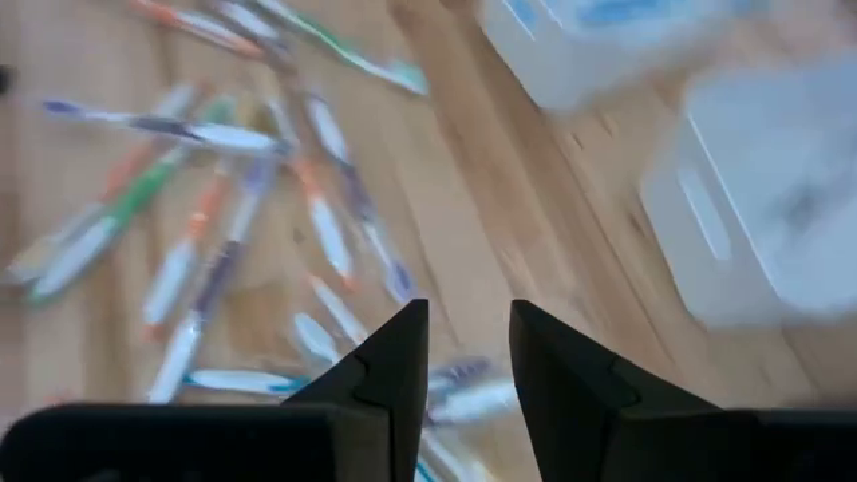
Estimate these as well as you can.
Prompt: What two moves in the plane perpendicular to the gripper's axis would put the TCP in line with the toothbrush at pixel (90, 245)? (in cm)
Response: 23 centimeters left; 5 centimeters down

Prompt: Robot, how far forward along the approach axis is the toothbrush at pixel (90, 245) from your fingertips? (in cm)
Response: 17 centimeters

